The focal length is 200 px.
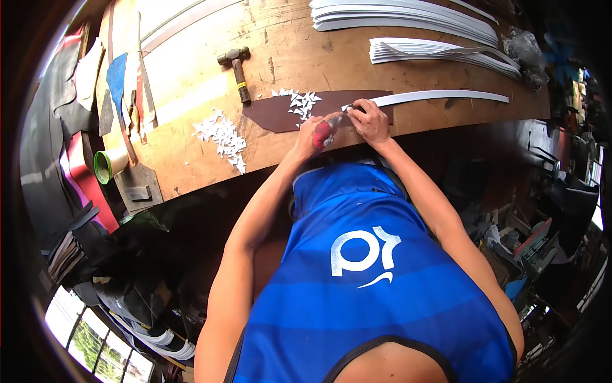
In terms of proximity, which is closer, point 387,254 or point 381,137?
point 387,254

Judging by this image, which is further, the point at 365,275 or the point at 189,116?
the point at 189,116

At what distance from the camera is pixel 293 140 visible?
0.517 metres

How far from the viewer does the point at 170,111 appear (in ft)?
1.459

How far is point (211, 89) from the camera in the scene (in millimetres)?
437

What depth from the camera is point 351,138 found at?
520mm

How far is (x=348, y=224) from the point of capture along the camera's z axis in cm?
31.9

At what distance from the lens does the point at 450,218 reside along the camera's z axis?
0.294 metres

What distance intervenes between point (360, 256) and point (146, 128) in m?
0.734

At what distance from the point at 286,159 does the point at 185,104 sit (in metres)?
0.376

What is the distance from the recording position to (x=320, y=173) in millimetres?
524

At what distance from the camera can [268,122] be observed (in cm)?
49.3

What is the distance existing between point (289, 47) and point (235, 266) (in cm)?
51.7

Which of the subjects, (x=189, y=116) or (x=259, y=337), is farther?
(x=189, y=116)

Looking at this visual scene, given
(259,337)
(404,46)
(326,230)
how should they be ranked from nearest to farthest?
(259,337), (326,230), (404,46)

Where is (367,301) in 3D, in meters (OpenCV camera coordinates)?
(0.056, 0.121, 0.188)

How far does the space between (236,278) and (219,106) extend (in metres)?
0.452

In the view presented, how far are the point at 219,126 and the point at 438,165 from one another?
5.319 ft

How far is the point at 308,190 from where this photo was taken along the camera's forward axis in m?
0.495

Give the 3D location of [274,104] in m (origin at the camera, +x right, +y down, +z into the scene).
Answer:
(-0.112, -0.232, 0.474)

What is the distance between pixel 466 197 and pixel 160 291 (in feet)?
9.355

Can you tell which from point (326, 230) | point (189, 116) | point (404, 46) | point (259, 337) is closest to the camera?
point (259, 337)

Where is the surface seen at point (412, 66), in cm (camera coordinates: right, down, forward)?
(27.9, -36.4, 43.5)
